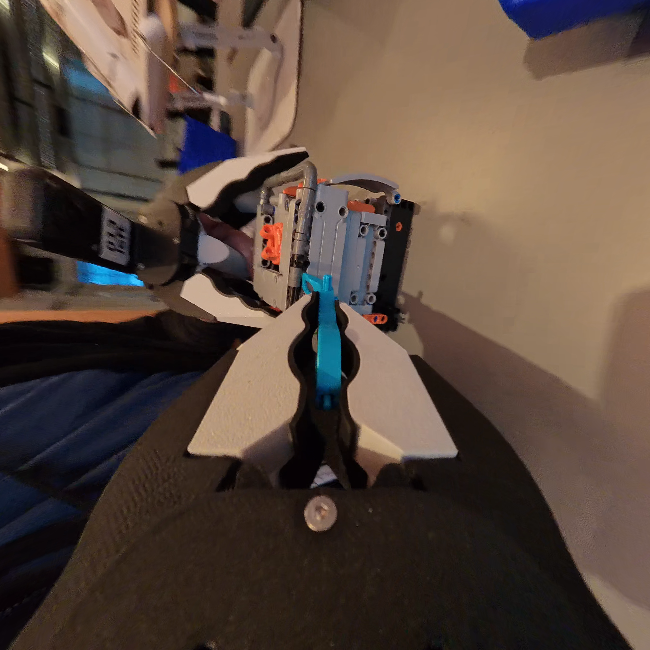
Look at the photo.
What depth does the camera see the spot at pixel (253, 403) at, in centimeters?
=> 7.5 cm
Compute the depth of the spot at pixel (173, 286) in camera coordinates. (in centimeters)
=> 22.5 cm
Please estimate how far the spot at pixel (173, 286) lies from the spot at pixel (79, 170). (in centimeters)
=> 649.8 cm
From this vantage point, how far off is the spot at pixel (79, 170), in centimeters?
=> 461.7 cm
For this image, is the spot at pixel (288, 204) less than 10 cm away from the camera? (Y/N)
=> N
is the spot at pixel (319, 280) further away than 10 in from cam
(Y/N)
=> N
